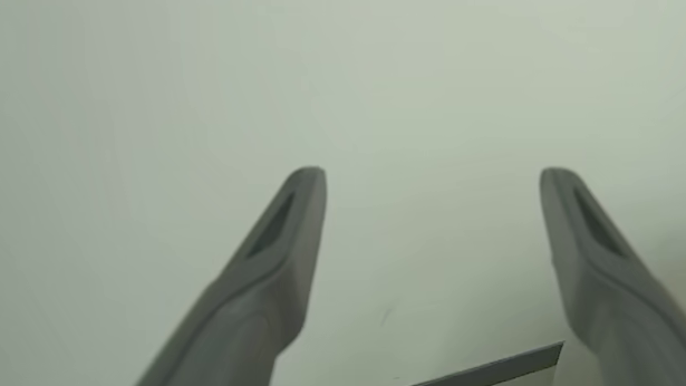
- Find the distance between point <204, 77> and point <445, 158>. (in millimeters) A rough figure will do. Spell it out.
- Three hundred twenty-six millimetres
- Can you measure point <99, 135> to point <336, 126>, in millimeters? A rough figure will do. Spell it out.
- Two hundred fifty-nine millimetres
- camera to point <445, 158> distance pls
(in millimeters) A rough figure will do. Spell it out.
- Seven hundred forty-eight millimetres
- please estimate depth for point <136, 30>
(in millimeters) A rough figure will do. Spell it out.
- Six hundred five millimetres
